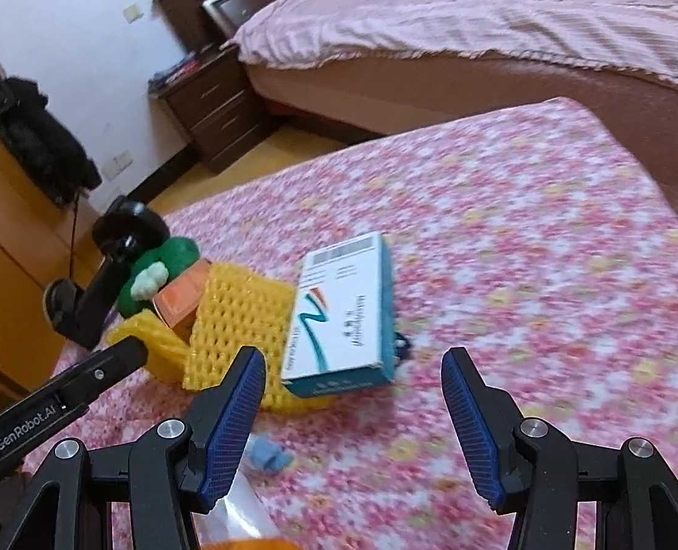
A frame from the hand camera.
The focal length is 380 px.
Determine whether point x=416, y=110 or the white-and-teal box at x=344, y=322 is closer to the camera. the white-and-teal box at x=344, y=322
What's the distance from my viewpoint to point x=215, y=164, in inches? 68.4in
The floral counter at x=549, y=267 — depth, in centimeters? 18.7cm
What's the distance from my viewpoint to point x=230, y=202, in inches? 14.6in
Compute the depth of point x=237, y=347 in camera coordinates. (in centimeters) 19.5cm
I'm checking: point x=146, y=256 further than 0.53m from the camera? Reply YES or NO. NO
